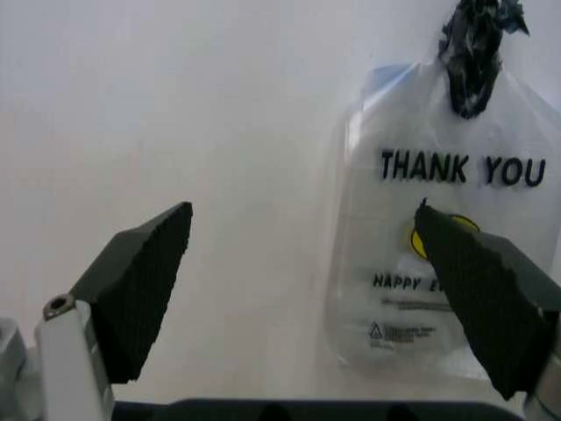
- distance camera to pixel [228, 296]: 47.5 cm
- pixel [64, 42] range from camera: 37.3 cm
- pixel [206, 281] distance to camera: 46.7 cm
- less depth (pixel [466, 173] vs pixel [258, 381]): Pixel [466, 173]
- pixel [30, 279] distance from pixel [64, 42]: 28.4 cm
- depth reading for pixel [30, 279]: 45.0 cm
